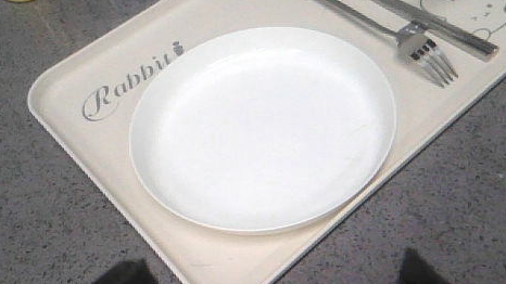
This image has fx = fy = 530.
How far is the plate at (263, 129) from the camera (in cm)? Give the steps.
Physical size ≈ 18.1 cm
Opposite edges: (130, 130), (394, 130)
Size in the image = 394 − 130 = 264 px
Depth = focal length × physical size / size in the image = 530 × 18.1 / 264 = 36.3 cm
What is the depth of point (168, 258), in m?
0.32
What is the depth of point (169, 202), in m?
0.34
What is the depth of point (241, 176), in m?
0.36
